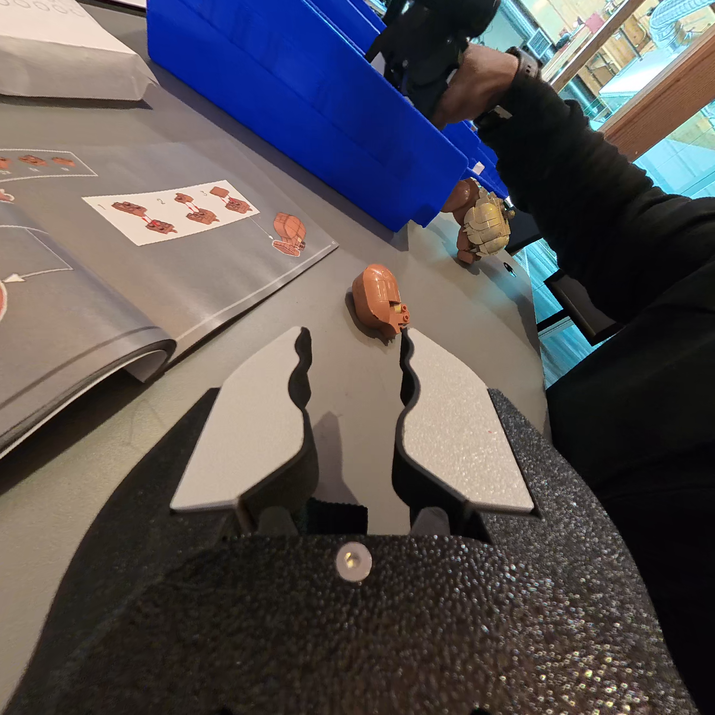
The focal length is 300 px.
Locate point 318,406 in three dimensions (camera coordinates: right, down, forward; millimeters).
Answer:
(-23, 29, 176)

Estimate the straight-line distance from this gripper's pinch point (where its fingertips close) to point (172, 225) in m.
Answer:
0.13

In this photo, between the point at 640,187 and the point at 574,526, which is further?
the point at 640,187

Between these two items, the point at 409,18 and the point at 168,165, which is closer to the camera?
the point at 168,165

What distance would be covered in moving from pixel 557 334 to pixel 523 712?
396.9cm

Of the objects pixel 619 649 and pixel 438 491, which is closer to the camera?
pixel 619 649

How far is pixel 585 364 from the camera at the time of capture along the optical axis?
14.11 inches

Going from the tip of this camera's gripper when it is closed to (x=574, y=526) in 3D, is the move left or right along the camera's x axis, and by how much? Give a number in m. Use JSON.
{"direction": "right", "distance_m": 0.042}

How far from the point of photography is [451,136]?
711 millimetres

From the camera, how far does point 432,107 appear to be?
298 mm

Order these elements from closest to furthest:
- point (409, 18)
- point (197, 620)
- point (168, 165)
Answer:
point (197, 620) → point (168, 165) → point (409, 18)

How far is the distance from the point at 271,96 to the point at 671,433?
1.398 ft

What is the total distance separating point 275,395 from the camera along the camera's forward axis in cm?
8.9

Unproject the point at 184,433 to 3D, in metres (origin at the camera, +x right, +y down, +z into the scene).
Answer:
(-0.044, 0.019, 0.076)

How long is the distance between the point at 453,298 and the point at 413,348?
0.891 ft

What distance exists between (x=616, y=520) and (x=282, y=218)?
360 mm

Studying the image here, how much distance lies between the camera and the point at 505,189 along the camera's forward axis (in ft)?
2.81

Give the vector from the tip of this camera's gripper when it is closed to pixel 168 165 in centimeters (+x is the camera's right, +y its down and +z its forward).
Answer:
(-12.5, -11.7, 5.7)

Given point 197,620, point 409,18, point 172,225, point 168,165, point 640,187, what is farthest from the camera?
point 640,187

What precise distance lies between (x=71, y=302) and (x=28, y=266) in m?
0.02

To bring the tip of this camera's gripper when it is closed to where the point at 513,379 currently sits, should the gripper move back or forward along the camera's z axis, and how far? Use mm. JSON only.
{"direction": "forward", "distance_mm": 199}

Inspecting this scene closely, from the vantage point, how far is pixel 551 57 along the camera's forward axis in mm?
4473

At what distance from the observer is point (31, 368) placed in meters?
0.09

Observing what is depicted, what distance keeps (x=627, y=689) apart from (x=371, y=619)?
0.107ft

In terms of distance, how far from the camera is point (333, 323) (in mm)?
219

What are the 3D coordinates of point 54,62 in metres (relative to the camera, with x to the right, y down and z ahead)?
(-0.163, -0.159, 0.162)

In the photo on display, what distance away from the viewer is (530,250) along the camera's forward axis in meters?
4.28
